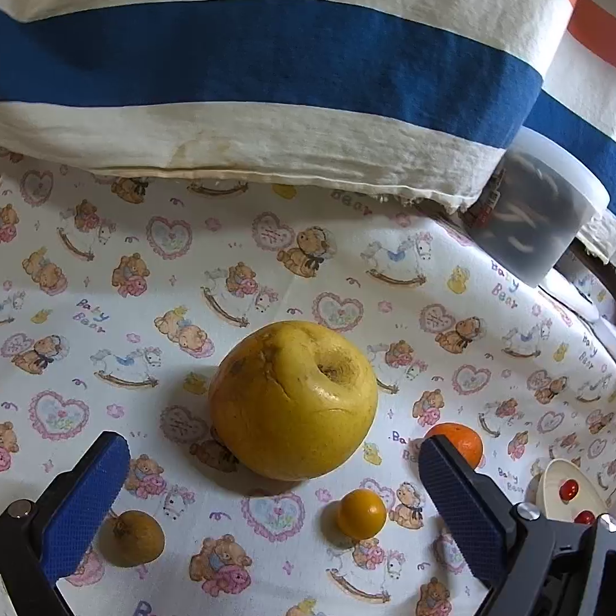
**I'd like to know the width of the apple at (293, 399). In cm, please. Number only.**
8

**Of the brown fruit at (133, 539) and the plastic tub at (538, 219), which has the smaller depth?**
brown fruit

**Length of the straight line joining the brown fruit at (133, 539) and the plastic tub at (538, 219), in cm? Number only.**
32

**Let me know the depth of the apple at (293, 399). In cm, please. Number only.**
15

